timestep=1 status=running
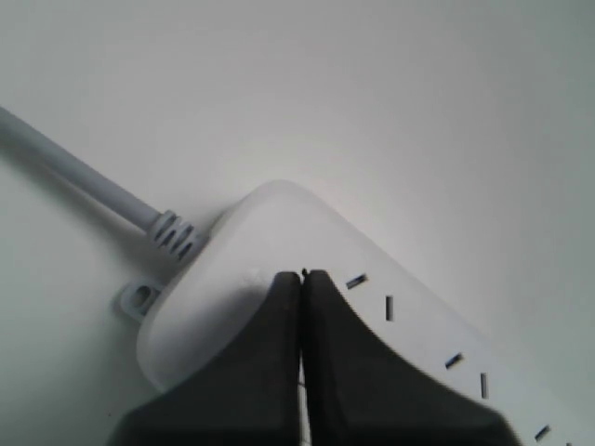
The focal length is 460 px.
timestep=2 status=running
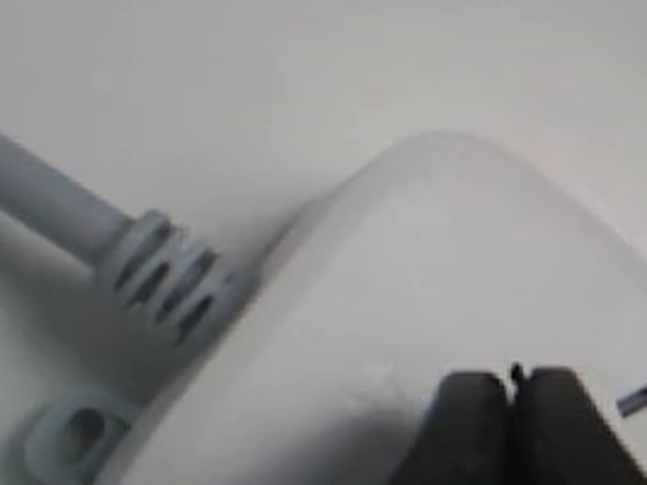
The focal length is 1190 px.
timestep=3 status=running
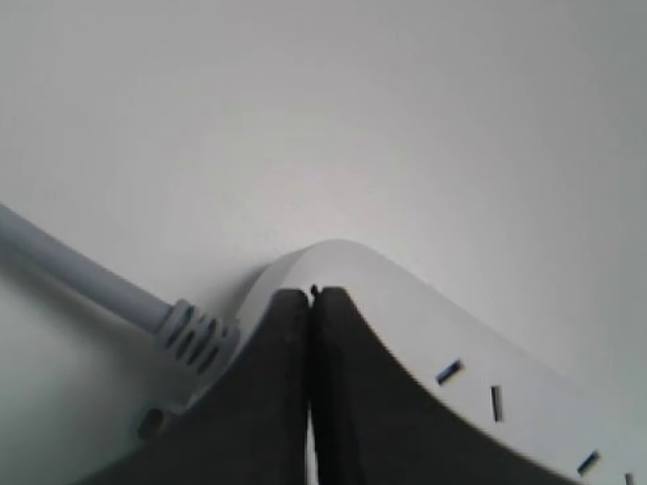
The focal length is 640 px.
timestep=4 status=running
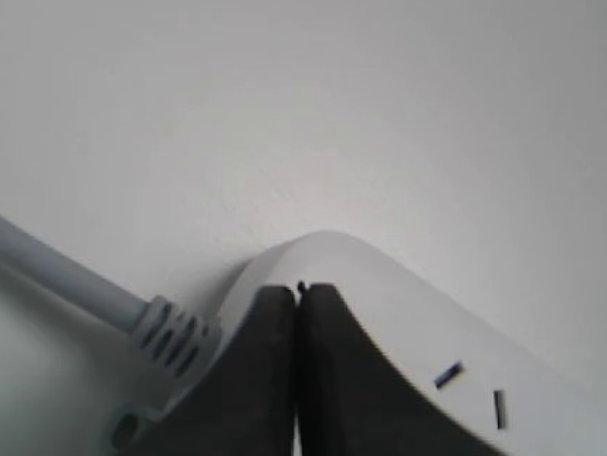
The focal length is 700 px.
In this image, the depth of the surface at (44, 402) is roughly 142 millimeters.
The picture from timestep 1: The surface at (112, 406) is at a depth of 134 millimeters.
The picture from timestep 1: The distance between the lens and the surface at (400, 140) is 207 millimeters.
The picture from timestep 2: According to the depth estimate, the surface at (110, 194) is 159 millimeters from the camera.
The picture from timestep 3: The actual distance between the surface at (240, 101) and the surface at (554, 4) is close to 135 millimeters.
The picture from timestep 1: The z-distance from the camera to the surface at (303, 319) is 101 millimeters.
